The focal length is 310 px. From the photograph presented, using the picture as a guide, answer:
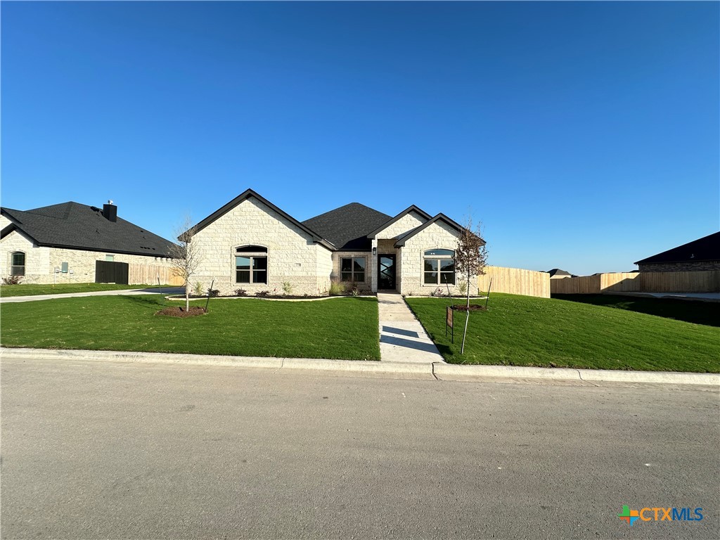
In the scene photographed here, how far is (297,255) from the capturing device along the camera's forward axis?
18.9 meters

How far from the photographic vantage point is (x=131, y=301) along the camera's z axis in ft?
49.4

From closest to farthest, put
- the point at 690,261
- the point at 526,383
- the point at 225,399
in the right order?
1. the point at 225,399
2. the point at 526,383
3. the point at 690,261

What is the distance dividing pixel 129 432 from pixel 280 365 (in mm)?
3188

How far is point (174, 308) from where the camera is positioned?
41.9 feet

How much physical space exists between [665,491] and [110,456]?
587 cm

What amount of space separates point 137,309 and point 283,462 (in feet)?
41.6

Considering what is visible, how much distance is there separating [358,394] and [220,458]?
8.30ft

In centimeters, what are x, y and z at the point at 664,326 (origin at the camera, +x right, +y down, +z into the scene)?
(1100, 205, 1134)

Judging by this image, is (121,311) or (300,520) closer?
(300,520)

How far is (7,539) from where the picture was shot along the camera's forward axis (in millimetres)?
2436

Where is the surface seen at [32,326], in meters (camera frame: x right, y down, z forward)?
(-10.29, 1.78, 9.85)

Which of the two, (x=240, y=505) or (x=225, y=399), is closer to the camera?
(x=240, y=505)

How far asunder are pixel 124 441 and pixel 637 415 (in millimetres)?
7247

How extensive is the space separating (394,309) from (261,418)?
10.3m

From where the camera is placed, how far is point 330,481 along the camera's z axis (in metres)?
3.15

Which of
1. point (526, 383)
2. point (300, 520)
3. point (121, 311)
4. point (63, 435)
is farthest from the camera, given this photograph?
point (121, 311)

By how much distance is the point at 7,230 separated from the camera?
24.5 m

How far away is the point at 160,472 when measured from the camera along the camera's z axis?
3.25m

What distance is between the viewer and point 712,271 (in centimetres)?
2820

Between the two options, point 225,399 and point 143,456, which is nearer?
point 143,456

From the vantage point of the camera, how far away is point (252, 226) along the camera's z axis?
62.5ft

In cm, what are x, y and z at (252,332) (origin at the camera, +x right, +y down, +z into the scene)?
(-326, 191, 952)
